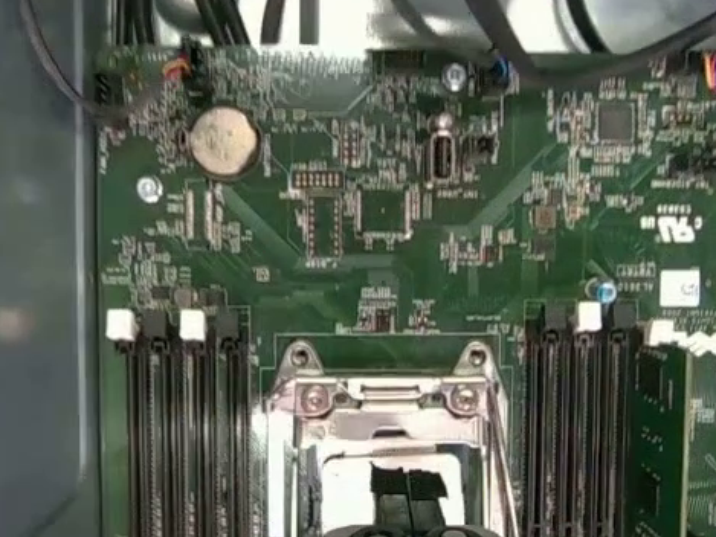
Query: How far is the green board at (388,211) from where the picture was taken? (in centimetres) Leave out the unit.
Result: 19.2
Query: Find the distance between the point at (278,281) and the camera. (in centimetres) Leave out the unit.
Result: 19.2
Query: What is the true 3D distance from the green board at (388,211) to the point at (138,292)? (in centimetres) Leave out the unit.
Result: 8.3
Query: How far off is the point at (431,5) from whoever took this picture? (in centimetres) Leave out the unit.
Result: 20.2
Query: Estimate the camera's range to the point at (138,292). (in centimetres) Leave out the unit.
Result: 19.1
